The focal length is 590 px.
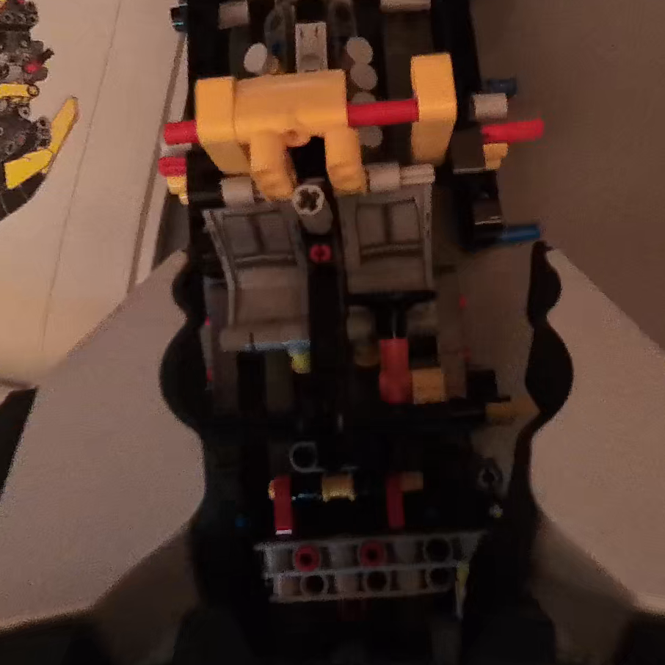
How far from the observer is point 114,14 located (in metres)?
0.20

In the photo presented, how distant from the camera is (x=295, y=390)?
149 mm

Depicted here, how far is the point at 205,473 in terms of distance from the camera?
3.07 inches

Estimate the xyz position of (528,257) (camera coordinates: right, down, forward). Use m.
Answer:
(0.061, -0.024, 0.175)

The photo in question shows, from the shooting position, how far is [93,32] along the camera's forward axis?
20.5 centimetres

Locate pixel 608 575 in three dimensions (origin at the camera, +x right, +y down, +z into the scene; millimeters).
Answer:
(30, 26, 63)

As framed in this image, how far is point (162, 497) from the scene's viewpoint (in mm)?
75

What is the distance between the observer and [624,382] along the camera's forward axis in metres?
0.09

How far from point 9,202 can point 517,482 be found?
18.9 cm

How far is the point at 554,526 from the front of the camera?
69 mm

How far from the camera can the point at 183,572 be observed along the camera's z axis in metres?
0.07

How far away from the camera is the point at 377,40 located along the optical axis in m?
0.17

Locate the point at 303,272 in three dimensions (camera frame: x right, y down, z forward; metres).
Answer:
(-0.006, -0.015, 0.146)
